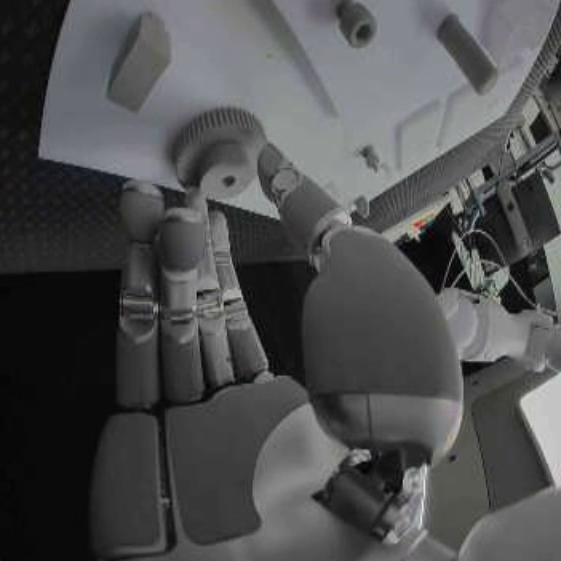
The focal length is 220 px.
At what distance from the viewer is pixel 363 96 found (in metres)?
0.110

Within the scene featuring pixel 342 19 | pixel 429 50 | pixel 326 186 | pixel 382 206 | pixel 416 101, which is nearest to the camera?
pixel 342 19

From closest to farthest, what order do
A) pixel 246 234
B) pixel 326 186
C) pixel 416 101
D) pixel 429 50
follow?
pixel 429 50, pixel 416 101, pixel 326 186, pixel 246 234

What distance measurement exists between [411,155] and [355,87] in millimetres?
167

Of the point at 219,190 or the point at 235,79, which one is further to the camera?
the point at 219,190

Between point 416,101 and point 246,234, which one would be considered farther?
point 246,234

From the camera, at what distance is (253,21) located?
6.2cm

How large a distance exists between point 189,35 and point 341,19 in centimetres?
6.0

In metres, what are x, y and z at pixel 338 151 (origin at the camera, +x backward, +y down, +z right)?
(-0.175, -0.092, 0.052)

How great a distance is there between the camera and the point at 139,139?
90mm

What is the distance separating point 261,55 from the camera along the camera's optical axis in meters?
0.077

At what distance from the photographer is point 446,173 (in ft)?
1.227

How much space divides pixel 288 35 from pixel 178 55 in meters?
0.050

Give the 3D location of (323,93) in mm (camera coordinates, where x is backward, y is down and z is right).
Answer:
(-110, -91, 27)

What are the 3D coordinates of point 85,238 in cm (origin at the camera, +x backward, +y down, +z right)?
(-13.6, -2.4, -16.6)

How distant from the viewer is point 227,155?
0.339 feet

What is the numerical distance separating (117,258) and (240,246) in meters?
0.167

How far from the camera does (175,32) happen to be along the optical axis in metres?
0.054

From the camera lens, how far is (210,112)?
9.5cm

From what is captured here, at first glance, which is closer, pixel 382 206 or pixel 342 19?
pixel 342 19

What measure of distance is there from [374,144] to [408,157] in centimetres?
7.3

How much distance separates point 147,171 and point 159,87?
5.3 centimetres

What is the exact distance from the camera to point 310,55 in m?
0.073
